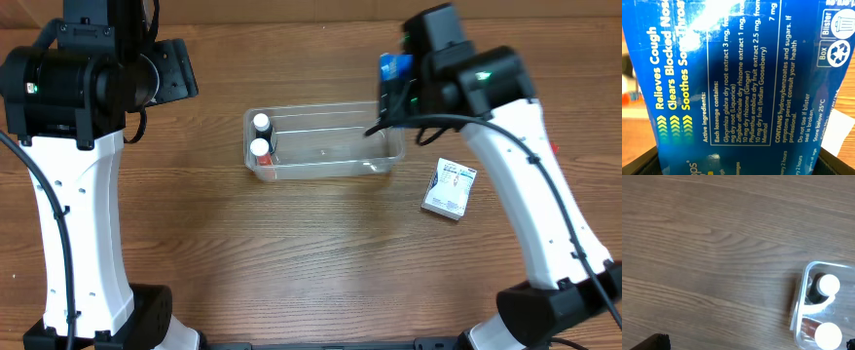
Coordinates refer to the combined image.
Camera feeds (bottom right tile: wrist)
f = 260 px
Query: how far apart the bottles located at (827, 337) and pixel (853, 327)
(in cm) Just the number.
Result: 17.0
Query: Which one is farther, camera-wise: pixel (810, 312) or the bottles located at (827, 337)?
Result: pixel (810, 312)
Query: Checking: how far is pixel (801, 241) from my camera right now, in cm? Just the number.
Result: 49.1
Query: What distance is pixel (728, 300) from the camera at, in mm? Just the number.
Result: 475
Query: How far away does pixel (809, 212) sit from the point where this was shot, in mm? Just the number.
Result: 501
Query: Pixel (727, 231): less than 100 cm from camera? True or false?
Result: True
